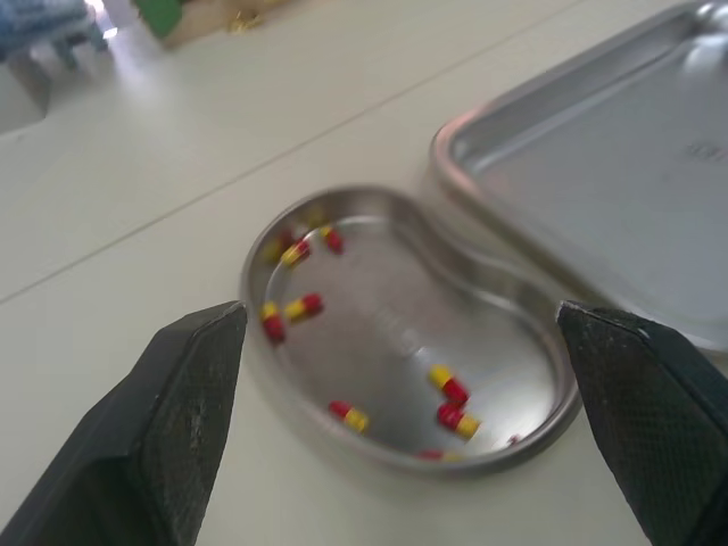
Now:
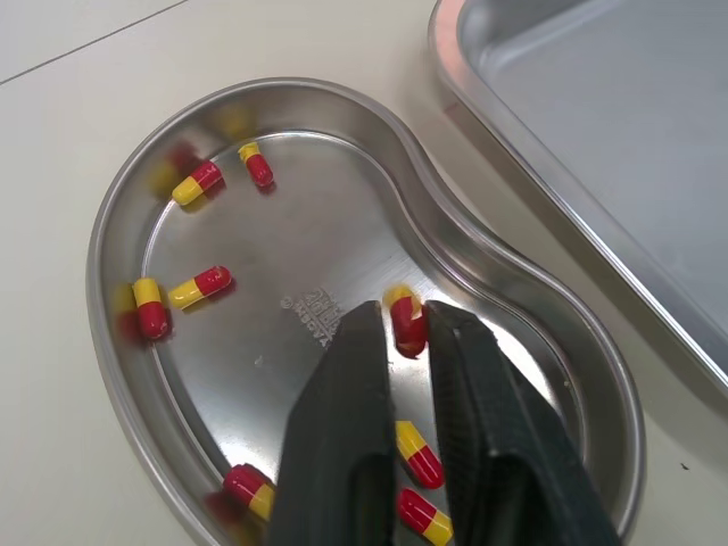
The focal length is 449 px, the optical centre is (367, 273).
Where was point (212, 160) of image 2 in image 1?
[303, 238]
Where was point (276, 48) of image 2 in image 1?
[336, 176]
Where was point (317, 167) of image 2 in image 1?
[370, 235]
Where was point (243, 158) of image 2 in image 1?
[323, 235]
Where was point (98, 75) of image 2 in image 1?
[224, 204]
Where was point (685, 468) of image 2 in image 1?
hidden
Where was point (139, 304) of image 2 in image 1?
[266, 317]
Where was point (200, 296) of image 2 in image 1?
[304, 309]
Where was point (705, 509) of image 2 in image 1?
hidden
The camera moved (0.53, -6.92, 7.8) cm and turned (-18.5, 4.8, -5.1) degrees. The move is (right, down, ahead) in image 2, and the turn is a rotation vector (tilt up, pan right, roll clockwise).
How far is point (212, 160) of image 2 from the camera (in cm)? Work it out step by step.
In image 1: (303, 238)
Lens distortion: small
Without the rotation = (303, 238) rotated by (18.5, -4.8, 5.1) degrees = (267, 73)
Shift in y = 73 - 160 = -87 px
Pixels from centre = 73 - 273 = -200 px
Depth = (focal length * move down - pixels from centre * move ahead) / shift = (449 * (-6.92) - (-200) * 7.8) / (-87) = (-3107.08 - (-1560)) / (-87) = -1547.08 / (-87) = 17.8 cm
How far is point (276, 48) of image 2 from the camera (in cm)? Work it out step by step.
In image 1: (336, 176)
Lens distortion: small
Without the rotation = (336, 176) rotated by (18.5, -4.8, 5.1) degrees = (308, 0)
Shift in y = 0 - 48 = -48 px
Pixels from centre = 0 - 273 = -273 px
Depth = (focal length * move down - pixels from centre * move ahead) / shift = (449 * (-6.92) - (-273) * 7.8) / (-48) = (-3107.08 - (-2129.4)) / (-48) = -977.68 / (-48) = 20.4 cm
